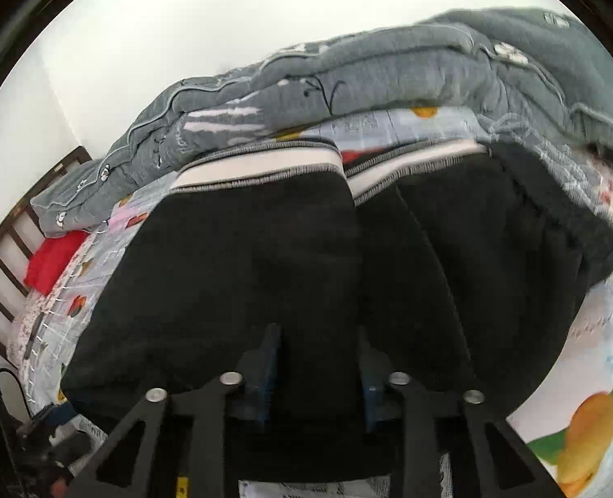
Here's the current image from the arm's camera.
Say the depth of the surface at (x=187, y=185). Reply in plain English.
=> It's about 22.8 centimetres away.
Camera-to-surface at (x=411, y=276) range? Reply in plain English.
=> 12.8 centimetres, roughly.
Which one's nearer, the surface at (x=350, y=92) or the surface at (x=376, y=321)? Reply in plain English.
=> The surface at (x=376, y=321) is nearer the lens.
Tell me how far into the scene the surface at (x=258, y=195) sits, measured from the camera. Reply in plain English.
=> 19.3 centimetres or so.
